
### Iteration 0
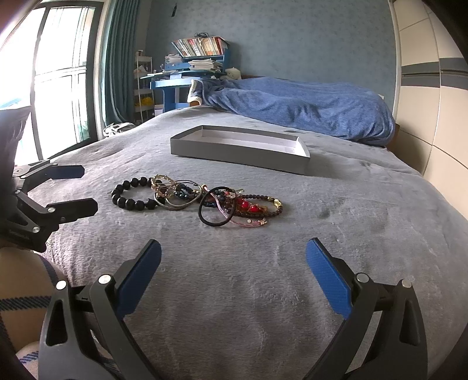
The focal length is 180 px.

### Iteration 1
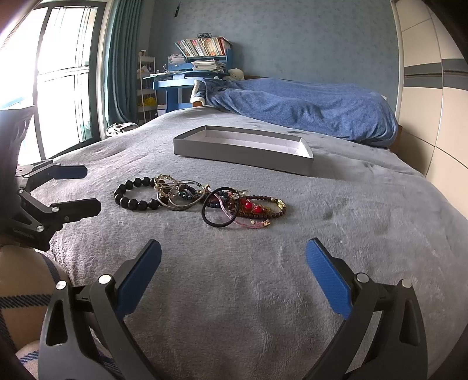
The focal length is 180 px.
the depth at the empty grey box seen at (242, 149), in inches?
13.3 inches or so.
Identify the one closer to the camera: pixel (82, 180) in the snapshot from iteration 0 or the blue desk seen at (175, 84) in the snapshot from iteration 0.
pixel (82, 180) in the snapshot from iteration 0
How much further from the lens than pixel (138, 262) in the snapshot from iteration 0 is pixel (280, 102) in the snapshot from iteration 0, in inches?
Estimated 36.3 inches.
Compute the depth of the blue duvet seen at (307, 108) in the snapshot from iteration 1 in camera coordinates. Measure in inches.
About 37.7 inches.
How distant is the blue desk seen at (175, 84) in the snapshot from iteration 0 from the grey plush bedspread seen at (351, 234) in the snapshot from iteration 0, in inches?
approx 73.9 inches
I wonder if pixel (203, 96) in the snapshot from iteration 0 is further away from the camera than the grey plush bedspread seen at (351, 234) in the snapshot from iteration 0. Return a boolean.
true
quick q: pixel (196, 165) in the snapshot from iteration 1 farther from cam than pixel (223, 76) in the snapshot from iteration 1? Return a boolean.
false
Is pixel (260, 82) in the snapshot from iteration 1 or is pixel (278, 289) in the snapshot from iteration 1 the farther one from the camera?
My answer is pixel (260, 82) in the snapshot from iteration 1.
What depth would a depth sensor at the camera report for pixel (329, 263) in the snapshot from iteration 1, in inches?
Somewhere near 3.1 inches.
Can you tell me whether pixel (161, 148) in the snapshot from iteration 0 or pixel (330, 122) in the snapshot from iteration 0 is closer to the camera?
Pixel (161, 148) in the snapshot from iteration 0 is nearer.
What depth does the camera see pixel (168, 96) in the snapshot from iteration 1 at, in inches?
That's 72.2 inches.
